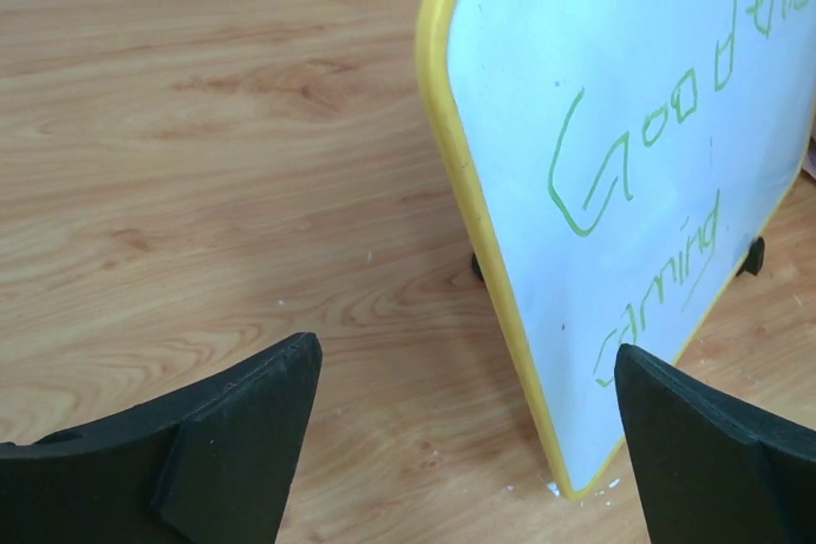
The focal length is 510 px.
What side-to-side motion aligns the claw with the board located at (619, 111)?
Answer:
right 5.2 cm
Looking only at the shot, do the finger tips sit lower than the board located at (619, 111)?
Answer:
yes
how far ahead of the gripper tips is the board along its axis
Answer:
about 8.0 cm
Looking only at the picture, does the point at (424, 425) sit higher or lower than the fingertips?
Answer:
lower
